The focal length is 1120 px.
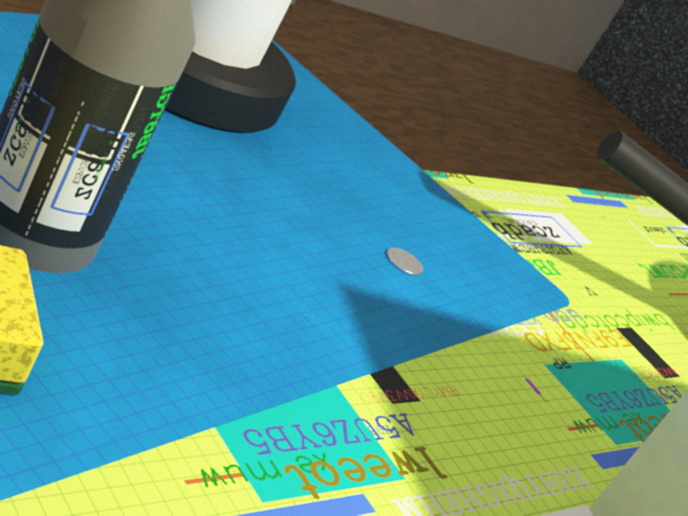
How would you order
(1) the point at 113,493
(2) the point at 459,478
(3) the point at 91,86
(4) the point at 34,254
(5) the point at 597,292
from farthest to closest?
1. (5) the point at 597,292
2. (2) the point at 459,478
3. (4) the point at 34,254
4. (3) the point at 91,86
5. (1) the point at 113,493

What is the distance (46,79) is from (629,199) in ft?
2.272

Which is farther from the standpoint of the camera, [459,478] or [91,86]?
[459,478]

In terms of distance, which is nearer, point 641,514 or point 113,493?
point 113,493

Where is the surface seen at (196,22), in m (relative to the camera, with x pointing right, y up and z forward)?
(-0.094, 0.151, 0.720)

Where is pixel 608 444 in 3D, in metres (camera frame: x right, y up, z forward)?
(0.153, -0.108, 0.651)

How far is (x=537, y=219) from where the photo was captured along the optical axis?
889 mm

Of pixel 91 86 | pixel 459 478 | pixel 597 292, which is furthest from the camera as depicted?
pixel 597 292

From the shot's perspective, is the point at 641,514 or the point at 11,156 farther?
the point at 641,514

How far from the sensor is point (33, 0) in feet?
7.948

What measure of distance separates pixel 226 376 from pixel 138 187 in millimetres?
151

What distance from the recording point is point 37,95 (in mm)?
482

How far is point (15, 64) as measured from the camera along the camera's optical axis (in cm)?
67.3

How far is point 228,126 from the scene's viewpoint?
0.733 m

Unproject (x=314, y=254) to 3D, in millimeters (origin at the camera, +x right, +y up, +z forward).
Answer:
(-17, 2, 663)

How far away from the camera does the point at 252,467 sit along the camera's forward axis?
1.586 ft

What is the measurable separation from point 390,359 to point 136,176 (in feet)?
0.579

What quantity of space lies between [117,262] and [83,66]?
12.1cm

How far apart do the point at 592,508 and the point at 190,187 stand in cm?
28.6

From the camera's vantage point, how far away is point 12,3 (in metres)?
2.356

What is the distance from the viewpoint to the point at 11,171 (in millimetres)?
498

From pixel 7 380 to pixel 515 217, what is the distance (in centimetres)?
51.0

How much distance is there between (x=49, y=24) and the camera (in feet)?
1.552
